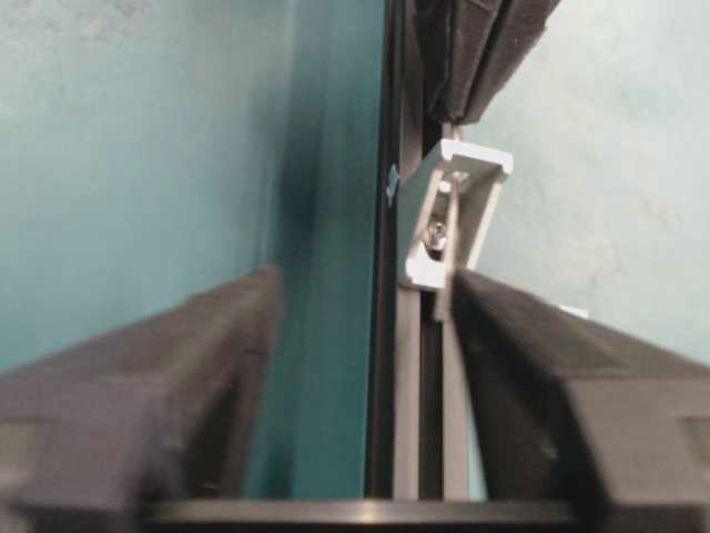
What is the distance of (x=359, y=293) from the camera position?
0.22 metres

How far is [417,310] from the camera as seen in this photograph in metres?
0.18

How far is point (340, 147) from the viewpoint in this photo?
0.773ft

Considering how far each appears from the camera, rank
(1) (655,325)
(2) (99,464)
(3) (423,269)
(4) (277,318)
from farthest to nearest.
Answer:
1. (1) (655,325)
2. (4) (277,318)
3. (3) (423,269)
4. (2) (99,464)

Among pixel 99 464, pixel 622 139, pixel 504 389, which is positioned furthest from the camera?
pixel 622 139

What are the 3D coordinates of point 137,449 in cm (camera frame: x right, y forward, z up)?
(-2.6, 8.9, -2.4)

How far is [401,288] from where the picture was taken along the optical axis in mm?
180

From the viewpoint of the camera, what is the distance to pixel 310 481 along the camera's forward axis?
190mm

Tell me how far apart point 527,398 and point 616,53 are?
233mm

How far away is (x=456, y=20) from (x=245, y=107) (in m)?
0.09

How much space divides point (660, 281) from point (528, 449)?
16.7cm

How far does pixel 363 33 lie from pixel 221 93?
62 mm

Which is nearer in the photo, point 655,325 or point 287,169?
point 287,169

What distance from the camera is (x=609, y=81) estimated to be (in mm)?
294

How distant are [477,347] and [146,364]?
0.07 m

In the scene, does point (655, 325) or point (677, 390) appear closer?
point (677, 390)

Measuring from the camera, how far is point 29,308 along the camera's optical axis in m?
0.18

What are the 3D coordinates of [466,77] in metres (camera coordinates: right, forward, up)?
(0.031, 0.176, 0.046)

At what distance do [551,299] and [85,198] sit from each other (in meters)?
0.15

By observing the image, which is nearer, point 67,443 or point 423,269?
point 67,443

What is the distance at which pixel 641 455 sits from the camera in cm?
8.9

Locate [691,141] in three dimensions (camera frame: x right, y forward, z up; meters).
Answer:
(0.146, 0.295, 0.051)

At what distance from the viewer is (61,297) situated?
187 millimetres
